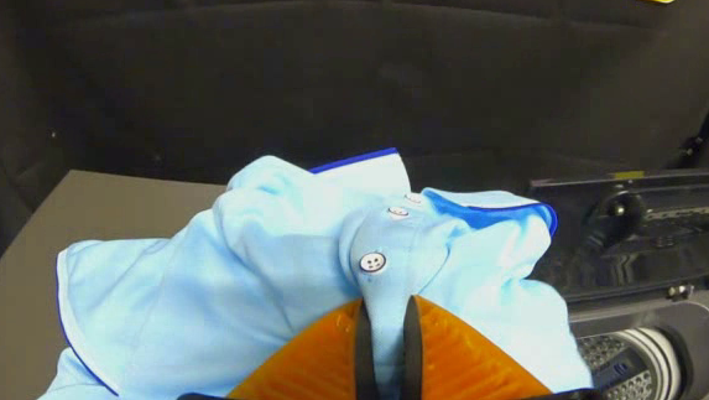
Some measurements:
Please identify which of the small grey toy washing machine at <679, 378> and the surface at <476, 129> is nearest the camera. the small grey toy washing machine at <679, 378>
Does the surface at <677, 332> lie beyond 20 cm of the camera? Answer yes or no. yes
